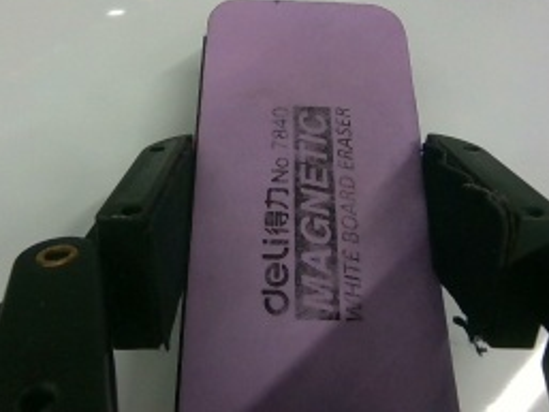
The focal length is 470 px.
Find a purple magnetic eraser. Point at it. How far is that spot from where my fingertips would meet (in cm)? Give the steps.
Where the fingertips would meet: pixel (304, 186), depth ≈ 11.4 cm
Purple magnetic eraser: pixel (317, 331), depth ≈ 7.8 cm
Ahead = object depth - fingertip depth = 7.8 - 11.4 = -3.6 cm
Right of the fingertips ≈ -0.1 cm
Down from the fingertips ≈ 2.2 cm
Distance = √(ahead² + right² + down²) = √((-3.6)² + (-0.1)² + 2.2²) = 4.2 cm
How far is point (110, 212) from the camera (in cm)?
6.9
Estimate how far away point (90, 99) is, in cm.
14.1
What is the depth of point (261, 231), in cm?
8.5
